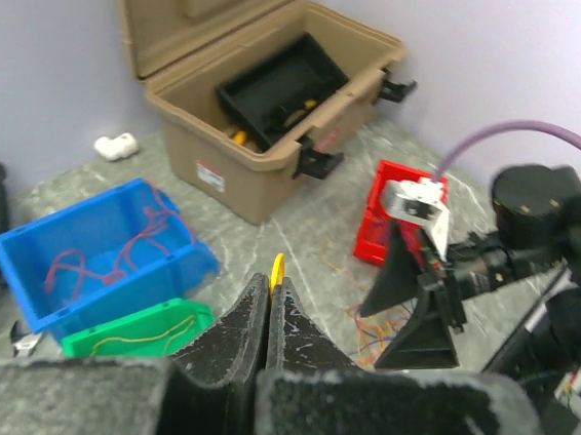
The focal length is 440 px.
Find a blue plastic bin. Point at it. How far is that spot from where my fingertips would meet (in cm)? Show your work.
Where the fingertips would meet: pixel (275, 284), depth ~ 14.9 cm
Blue plastic bin: pixel (87, 232), depth ~ 62.5 cm
Forward = object depth - fingertip depth = 62.5 - 14.9 = 47.6 cm
Right of the fingertips ~ -28.5 cm
Down from the fingertips ~ -1.8 cm
Straight-line distance = sqrt(forward**2 + right**2 + down**2) = sqrt(47.6**2 + (-28.5)**2 + (-1.8)**2) = 55.5 cm
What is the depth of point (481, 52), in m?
0.786
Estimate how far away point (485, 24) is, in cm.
75.9
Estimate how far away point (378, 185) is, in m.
0.727
